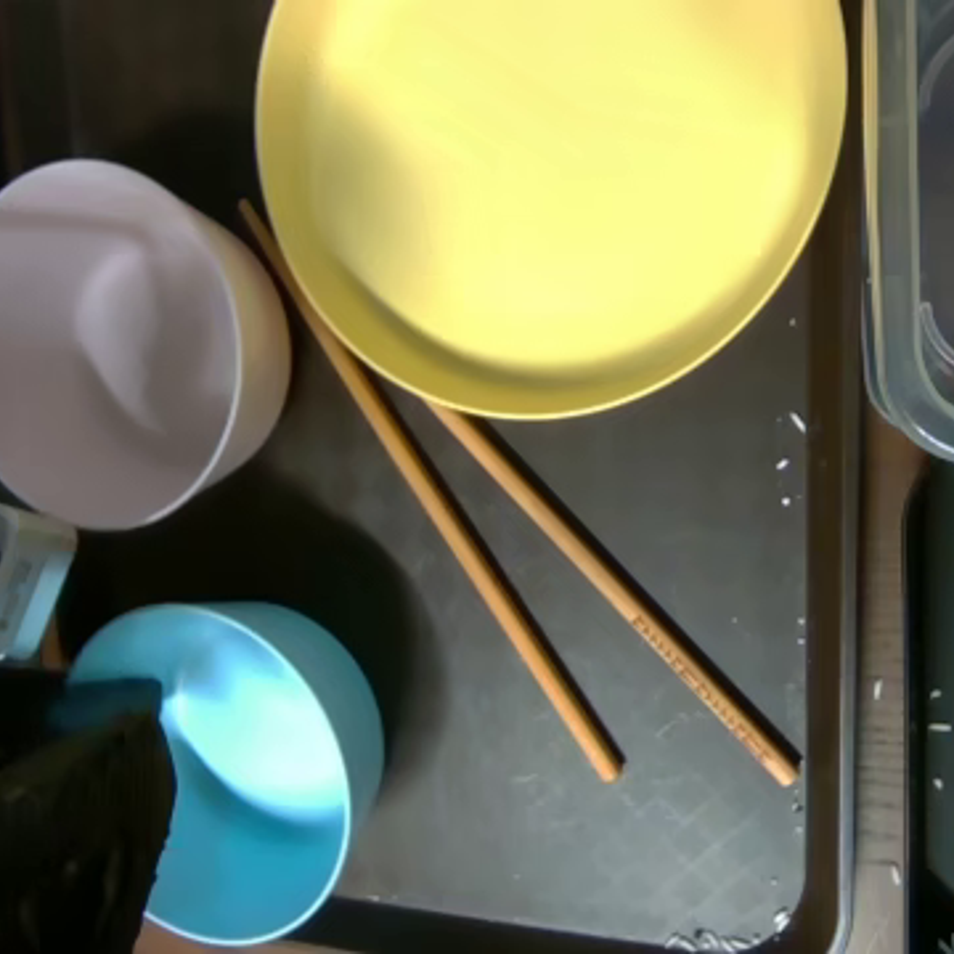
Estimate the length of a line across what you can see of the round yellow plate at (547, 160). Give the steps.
Actual span: about 17.6 cm
Edges: (268, 209), (817, 209)
Apparent span = 817 - 268 = 549 px
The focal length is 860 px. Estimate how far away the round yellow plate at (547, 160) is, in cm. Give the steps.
Depth = focal length * actual span / apparent span = 860 * 17.6 / 549 = 27.6 cm
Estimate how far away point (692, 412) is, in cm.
27.4
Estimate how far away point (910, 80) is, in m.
0.155
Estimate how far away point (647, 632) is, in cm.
28.5
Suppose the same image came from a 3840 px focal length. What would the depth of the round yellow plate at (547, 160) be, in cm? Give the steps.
Depth = focal length * actual span / apparent span = 3840 * 17.6 / 549 = 123.1 cm
